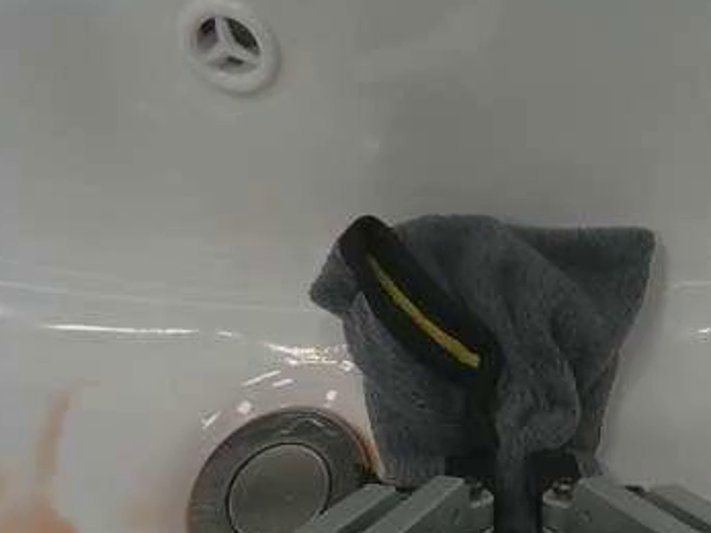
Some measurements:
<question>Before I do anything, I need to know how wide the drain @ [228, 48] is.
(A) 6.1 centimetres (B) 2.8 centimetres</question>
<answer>B</answer>
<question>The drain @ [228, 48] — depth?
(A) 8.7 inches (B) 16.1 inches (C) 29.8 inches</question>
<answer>A</answer>
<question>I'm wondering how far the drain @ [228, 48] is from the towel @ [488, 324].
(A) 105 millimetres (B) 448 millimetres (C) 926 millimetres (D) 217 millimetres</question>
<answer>A</answer>
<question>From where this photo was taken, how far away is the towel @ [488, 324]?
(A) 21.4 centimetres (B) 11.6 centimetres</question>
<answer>A</answer>
